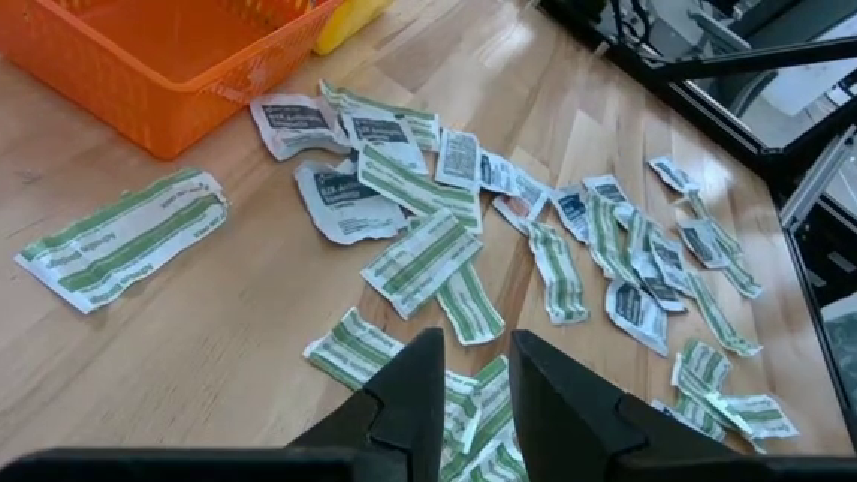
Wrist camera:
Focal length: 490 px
Say whether the orange basket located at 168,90 is less than 9 cm from the pincer tips. Return JSON. -> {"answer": false}
Tell me whether the green-striped adhesive bandage packet located at 105,253 sits left of the fingers. Return JSON. -> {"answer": true}
Going 7 cm along the direction the fingers point: short of the green-striped adhesive bandage packet located at 105,253 still? Return JSON. -> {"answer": true}
